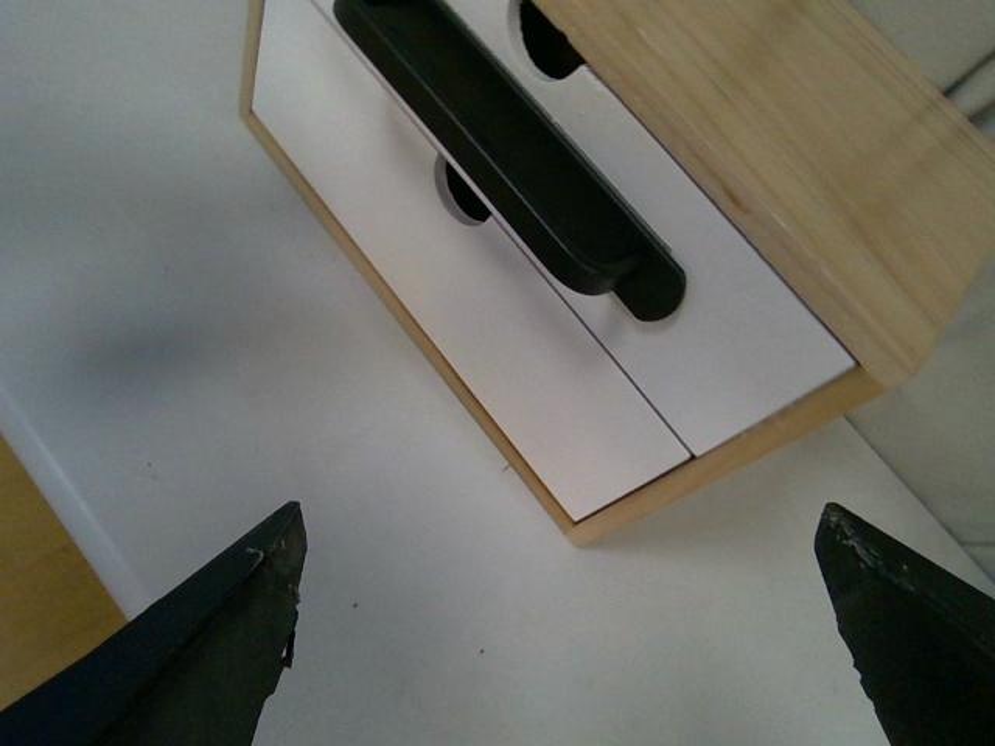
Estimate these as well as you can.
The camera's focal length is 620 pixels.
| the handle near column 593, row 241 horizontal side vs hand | right |
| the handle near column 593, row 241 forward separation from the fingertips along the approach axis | 13.8cm |
